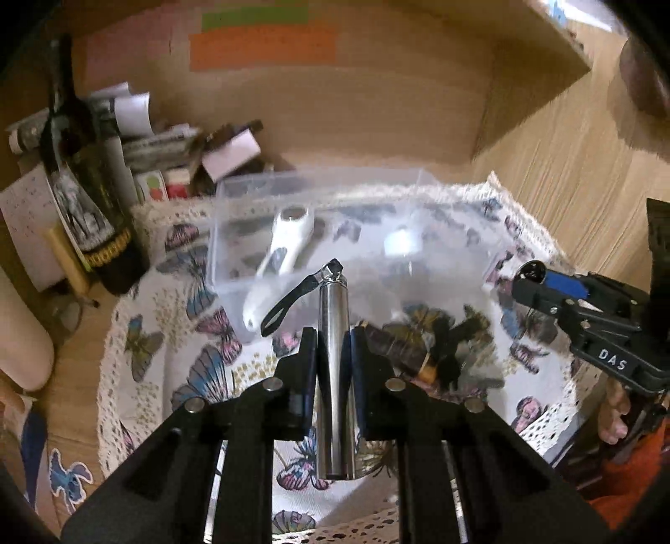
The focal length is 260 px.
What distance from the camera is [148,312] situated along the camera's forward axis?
7.89 inches

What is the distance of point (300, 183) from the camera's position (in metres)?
0.29

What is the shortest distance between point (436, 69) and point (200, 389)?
539 millimetres

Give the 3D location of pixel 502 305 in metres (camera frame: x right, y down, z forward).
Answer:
(0.194, 0.041, 0.252)

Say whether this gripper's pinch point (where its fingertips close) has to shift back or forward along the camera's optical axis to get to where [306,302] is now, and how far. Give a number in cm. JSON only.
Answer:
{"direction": "forward", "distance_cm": 5.8}

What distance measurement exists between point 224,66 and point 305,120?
0.15 meters

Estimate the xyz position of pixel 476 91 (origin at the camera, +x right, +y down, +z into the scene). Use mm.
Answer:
(275, -349, 356)

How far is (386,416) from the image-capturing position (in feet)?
0.22

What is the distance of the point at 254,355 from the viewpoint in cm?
18.9

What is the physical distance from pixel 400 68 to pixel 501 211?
1.026 feet

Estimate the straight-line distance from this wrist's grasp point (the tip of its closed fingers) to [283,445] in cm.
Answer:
9.1

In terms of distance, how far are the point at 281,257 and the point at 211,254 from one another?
0.282ft

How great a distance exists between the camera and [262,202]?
0.30m

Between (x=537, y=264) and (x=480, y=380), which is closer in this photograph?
(x=537, y=264)

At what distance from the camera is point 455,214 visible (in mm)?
272

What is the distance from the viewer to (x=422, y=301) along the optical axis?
24.4 centimetres

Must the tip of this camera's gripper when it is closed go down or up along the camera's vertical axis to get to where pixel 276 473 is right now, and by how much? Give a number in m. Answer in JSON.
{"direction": "down", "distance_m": 0.097}

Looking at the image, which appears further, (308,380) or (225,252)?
(225,252)

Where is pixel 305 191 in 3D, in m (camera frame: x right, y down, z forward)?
(-0.038, -0.100, 0.315)

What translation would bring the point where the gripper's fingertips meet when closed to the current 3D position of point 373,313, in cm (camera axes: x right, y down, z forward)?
(3.5, 0.4, 9.9)

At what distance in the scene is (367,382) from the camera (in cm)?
8.1

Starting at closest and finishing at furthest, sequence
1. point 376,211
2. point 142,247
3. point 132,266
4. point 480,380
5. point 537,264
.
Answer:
point 537,264, point 480,380, point 132,266, point 142,247, point 376,211

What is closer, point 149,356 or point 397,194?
point 149,356

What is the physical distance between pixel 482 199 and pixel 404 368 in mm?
384

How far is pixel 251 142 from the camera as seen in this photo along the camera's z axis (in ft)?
0.92

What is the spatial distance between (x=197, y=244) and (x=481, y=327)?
32.3cm

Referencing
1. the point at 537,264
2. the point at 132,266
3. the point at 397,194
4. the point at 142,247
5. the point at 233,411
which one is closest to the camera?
the point at 233,411
